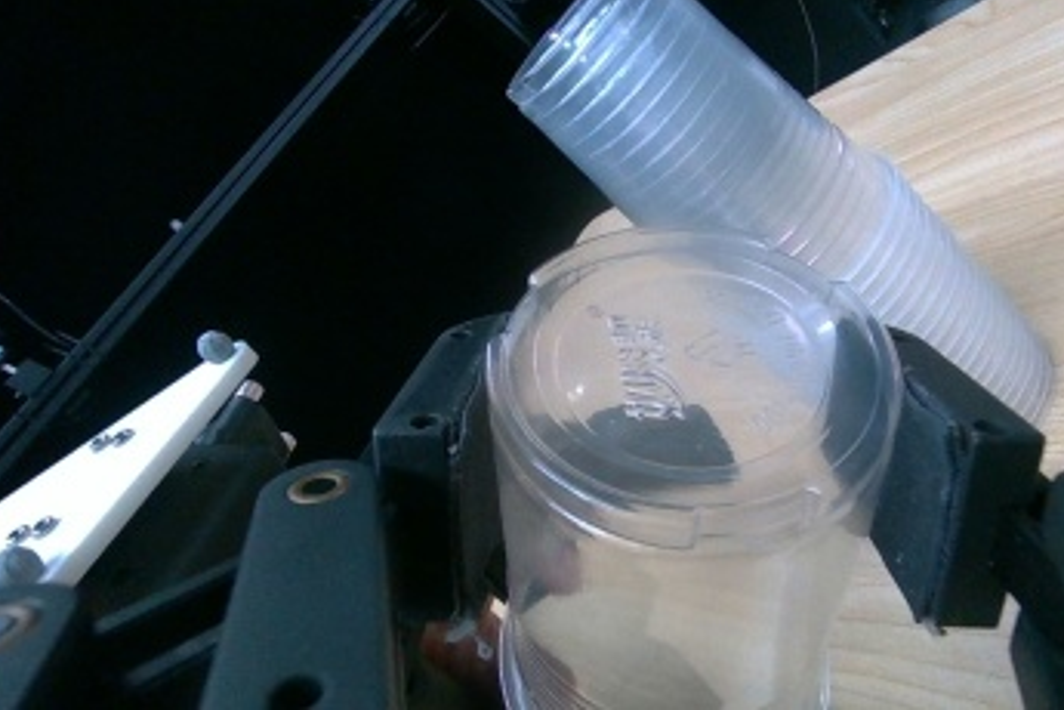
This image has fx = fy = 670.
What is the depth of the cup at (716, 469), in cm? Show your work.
True span ≈ 4.8 cm
Edges: (498, 469), (883, 469)
Span in pixels = 883 − 498 = 385 px
Depth = focal length × true span ÷ span in pixels = 670 × 4.8 ÷ 385 = 8.4 cm
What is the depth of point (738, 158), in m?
0.166
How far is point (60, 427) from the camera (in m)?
0.903
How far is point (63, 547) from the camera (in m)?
0.122
